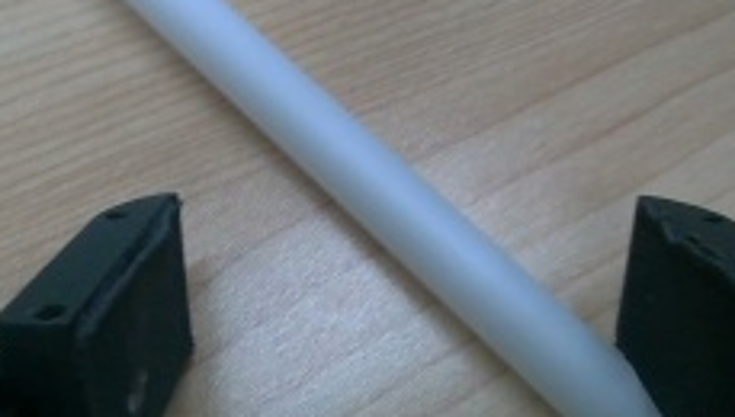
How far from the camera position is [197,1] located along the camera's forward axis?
12.1 centimetres

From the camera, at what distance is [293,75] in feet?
0.384

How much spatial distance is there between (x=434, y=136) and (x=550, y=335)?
1.63 inches

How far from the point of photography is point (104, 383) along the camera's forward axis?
68mm

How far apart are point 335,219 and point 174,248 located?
0.034 metres

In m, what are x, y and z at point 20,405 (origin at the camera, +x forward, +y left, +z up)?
(0.065, 0.033, -0.019)

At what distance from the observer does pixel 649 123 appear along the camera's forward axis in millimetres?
128

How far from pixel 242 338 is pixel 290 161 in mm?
32

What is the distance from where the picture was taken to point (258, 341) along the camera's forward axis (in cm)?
10.6

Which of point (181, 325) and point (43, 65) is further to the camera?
point (43, 65)

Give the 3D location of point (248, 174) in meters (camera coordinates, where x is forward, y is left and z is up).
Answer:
(0.119, 0.020, 0.006)

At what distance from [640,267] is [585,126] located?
0.149 feet

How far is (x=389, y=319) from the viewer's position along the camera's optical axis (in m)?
0.109

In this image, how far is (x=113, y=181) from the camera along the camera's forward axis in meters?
0.116

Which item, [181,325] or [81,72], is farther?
[81,72]

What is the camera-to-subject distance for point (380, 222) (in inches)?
4.35

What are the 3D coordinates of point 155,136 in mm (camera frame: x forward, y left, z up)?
(121, 37, 12)

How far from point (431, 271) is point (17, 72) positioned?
0.081 metres

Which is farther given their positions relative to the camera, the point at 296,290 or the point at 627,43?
the point at 627,43

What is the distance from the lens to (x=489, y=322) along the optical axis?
0.342 ft
